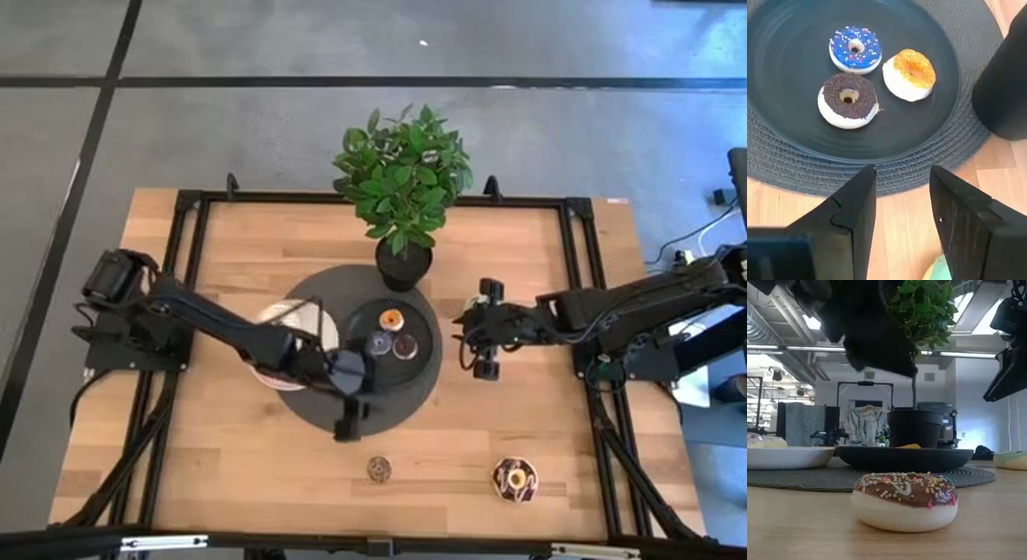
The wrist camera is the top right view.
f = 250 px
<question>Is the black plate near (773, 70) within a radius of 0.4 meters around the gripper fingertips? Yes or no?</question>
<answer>yes</answer>
